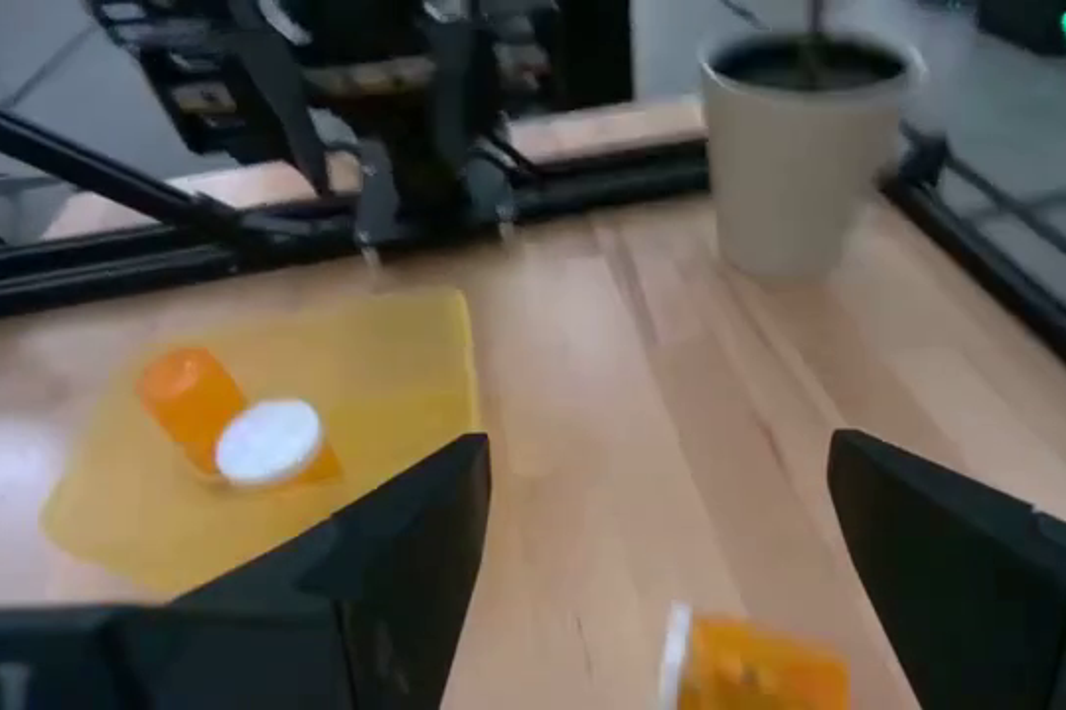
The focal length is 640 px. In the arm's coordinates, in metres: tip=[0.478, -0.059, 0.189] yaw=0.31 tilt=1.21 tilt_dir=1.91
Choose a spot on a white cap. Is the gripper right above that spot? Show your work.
White cap: at (273, 434)
Spot straight below the gripper: below the image
Gap right in the image ≈ -0.177 m
Gap up in the image ≈ 0.127 m
Image right, in the arm's axes = (cos(yaw), sin(yaw)) = (cos(0.31), sin(0.31)) = (0.952, 0.305)
Image up, in the arm's axes = (-sin(yaw), cos(yaw)) = (-0.305, 0.952)
Move = gap right · image right + gap up · image up = -0.177 · (0.952, 0.305) + 0.127 · (-0.305, 0.952) = (-0.207, 0.067) m
Goal = tip + move = (0.478, -0.059) + (-0.207, 0.067) = (0.271, 0.008) m
Distance to move = √((-0.207)² + 0.067²) = 0.218 m
Lined up (within 0.02 m)? 0.218 ≥ 0.02, so no
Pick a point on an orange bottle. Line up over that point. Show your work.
Orange bottle: at (190, 395)
Spot straight below the gripper: below the image
Gap right in the image ≈ -0.234 m
Gap up in the image ≈ 0.159 m
Image right, in the arm's axes = (cos(yaw), sin(yaw)) = (cos(0.31), sin(0.31)) = (0.952, 0.305)
Image up, in the arm's axes = (-sin(yaw), cos(yaw)) = (-0.305, 0.952)
Move = gap right · image right + gap up · image up = -0.234 · (0.952, 0.305) + 0.159 · (-0.305, 0.952) = (-0.271, 0.080) m
Goal = tip + move = (0.478, -0.059) + (-0.271, 0.080) = (0.207, 0.021) m
Distance to move = √((-0.271)² + 0.080²) = 0.283 m
Lined up already (within 0.02 m)? 0.283 ≥ 0.02, so no
